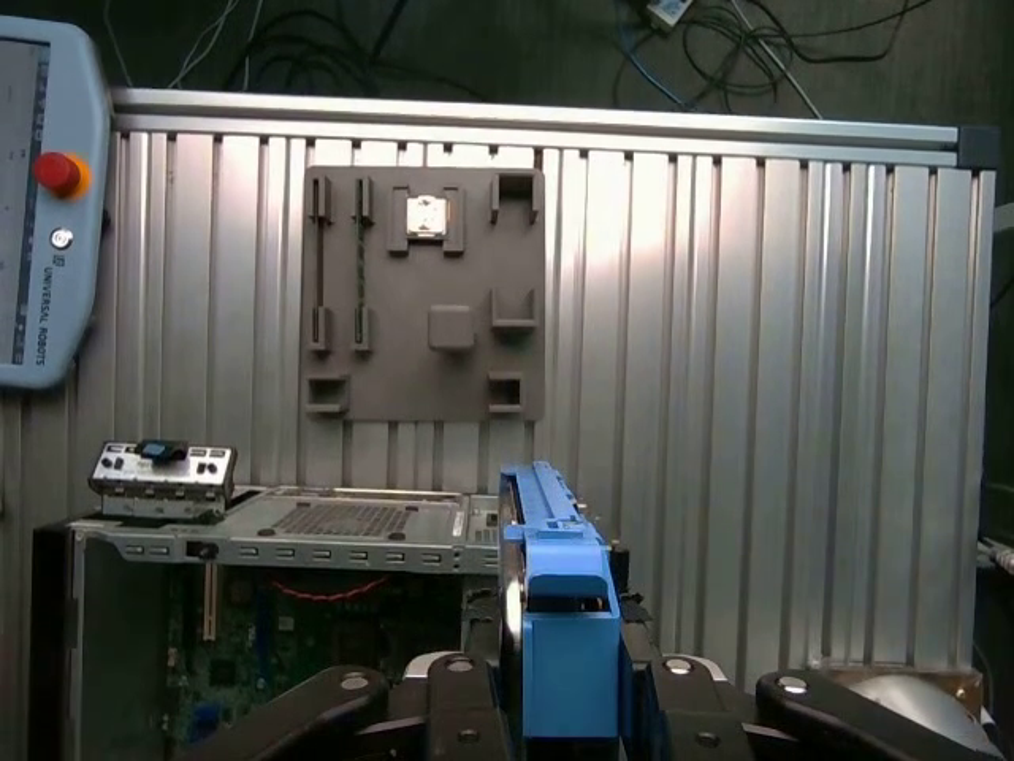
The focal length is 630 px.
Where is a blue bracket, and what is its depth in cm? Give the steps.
Position in the image: (572, 606)
Edges: (525, 605), (615, 596)
Apparent span = √((615 - 525)² + (605 - 596)²) = 90 px
Real span ≈ 2.0 cm
Distance = focal length · real span / apparent span = 630 · 2.0 / 90 = 14.0 cm
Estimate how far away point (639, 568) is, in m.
0.55
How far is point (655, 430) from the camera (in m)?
0.55
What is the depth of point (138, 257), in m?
0.54
